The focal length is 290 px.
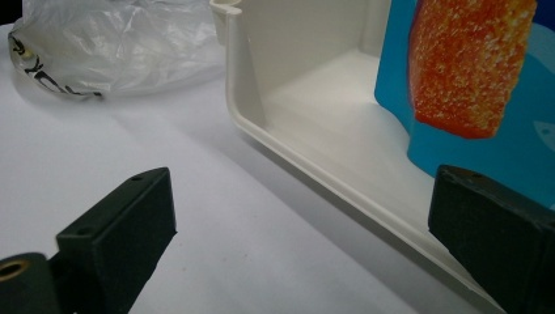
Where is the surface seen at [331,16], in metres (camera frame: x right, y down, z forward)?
(0.047, -0.120, 0.242)

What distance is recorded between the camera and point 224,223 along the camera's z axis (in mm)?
151

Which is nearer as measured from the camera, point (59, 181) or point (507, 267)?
point (507, 267)

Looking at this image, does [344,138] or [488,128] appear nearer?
[488,128]

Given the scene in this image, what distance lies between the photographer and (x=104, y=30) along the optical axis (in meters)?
0.207

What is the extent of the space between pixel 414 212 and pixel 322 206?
0.157 ft

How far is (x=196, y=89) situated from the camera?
250 mm

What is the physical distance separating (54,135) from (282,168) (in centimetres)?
17.4

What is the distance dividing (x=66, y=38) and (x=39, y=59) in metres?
0.041

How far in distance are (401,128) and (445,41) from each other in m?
0.073

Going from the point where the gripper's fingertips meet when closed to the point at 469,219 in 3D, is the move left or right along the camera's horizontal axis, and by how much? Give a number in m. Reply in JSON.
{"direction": "right", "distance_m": 0.043}

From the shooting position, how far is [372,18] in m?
0.272

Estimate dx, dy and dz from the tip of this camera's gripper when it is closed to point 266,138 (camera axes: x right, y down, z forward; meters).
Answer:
(-0.015, -0.017, 0.049)

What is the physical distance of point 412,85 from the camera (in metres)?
0.164

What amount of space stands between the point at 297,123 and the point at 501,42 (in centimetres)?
12.2

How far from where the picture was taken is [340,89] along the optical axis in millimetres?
237

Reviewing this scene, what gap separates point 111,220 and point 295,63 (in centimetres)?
20.4

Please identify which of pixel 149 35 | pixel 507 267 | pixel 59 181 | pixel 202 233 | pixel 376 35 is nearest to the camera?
pixel 507 267

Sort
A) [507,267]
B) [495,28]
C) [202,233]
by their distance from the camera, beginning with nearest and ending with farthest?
[507,267], [495,28], [202,233]

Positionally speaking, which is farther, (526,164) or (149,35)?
(149,35)

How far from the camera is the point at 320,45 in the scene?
24.8 centimetres

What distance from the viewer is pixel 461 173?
0.084m

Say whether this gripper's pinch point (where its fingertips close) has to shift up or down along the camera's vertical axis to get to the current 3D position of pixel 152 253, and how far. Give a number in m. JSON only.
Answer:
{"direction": "down", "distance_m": 0.020}

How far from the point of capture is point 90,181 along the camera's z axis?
17.6 cm

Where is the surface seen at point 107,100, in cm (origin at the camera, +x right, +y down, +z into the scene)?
(-14.5, -4.9, 24.3)

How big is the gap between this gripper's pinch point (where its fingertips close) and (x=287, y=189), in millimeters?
55

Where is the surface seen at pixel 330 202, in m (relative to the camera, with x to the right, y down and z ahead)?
(0.030, 0.025, 0.158)
